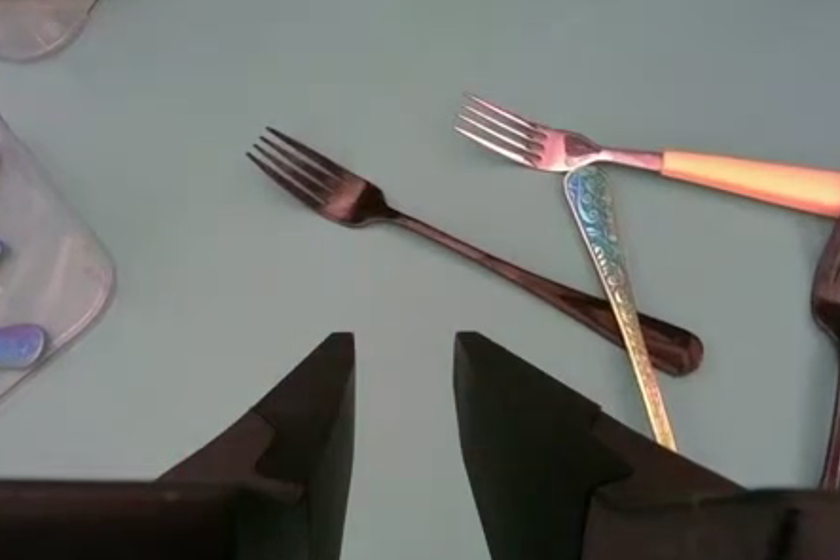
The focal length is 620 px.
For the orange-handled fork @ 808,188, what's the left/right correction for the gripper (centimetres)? 17.9 centimetres right.
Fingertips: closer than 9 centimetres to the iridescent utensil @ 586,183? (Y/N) N.
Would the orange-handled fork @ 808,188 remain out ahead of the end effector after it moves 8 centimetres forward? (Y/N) Y.
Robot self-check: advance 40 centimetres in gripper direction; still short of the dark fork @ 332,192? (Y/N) N.
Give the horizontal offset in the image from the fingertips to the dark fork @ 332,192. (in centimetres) 1.6 centimetres left.
